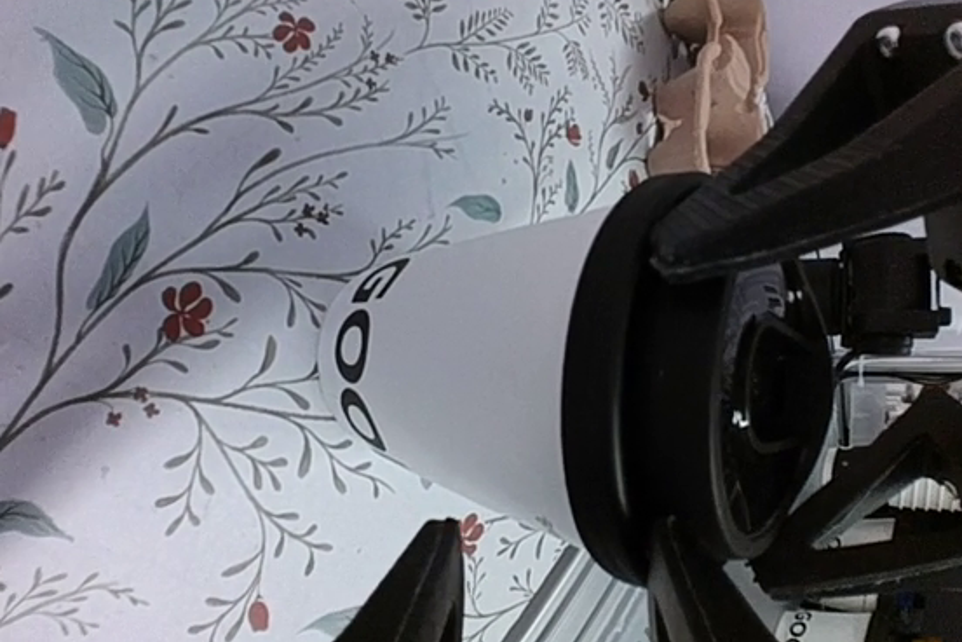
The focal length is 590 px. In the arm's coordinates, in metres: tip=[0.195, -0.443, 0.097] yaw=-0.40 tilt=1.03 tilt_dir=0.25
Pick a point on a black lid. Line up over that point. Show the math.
Black lid: at (614, 393)
Spot straight below the gripper: (554, 545)
Offset right in the picture ≈ -0.001 m
Offset up in the picture ≈ 0.029 m
Picture right, in the arm's axes = (cos(yaw), sin(yaw)) = (cos(-0.40), sin(-0.40)) = (0.921, -0.389)
Picture up, in the arm's axes = (-sin(yaw), cos(yaw)) = (0.389, 0.921)
Move = offset right · picture right + offset up · picture up = -0.001 · (0.921, -0.389) + 0.029 · (0.389, 0.921) = (0.010, 0.027) m
Target = tip + move = (0.195, -0.443) + (0.010, 0.027) = (0.205, -0.416) m
Distance to move = √(0.010² + 0.027²) = 0.029 m
Already lined up (within 0.02 m)? 0.029 ≥ 0.02, so no
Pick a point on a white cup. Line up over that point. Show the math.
White cup: at (471, 358)
Spot straight below the gripper: (554, 545)
Offset right in the picture ≈ -0.001 m
Offset up in the picture ≈ 0.032 m
Picture right, in the arm's axes = (cos(yaw), sin(yaw)) = (cos(-0.40), sin(-0.40)) = (0.921, -0.389)
Picture up, in the arm's axes = (-sin(yaw), cos(yaw)) = (0.389, 0.921)
Move = offset right · picture right + offset up · picture up = -0.001 · (0.921, -0.389) + 0.032 · (0.389, 0.921) = (0.012, 0.030) m
Target = tip + move = (0.195, -0.443) + (0.012, 0.030) = (0.207, -0.413) m
Distance to move = √(0.012² + 0.030²) = 0.032 m
Already lined up (within 0.02 m)? 0.032 ≥ 0.02, so no
